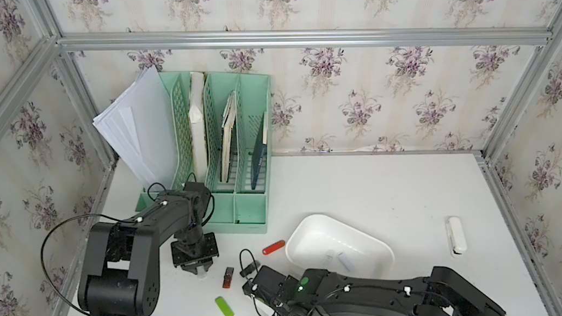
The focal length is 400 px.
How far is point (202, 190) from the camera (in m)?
0.87
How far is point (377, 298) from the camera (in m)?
0.55
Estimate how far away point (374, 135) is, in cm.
123.7
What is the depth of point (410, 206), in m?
1.11
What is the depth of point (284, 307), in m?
0.72
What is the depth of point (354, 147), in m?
1.27
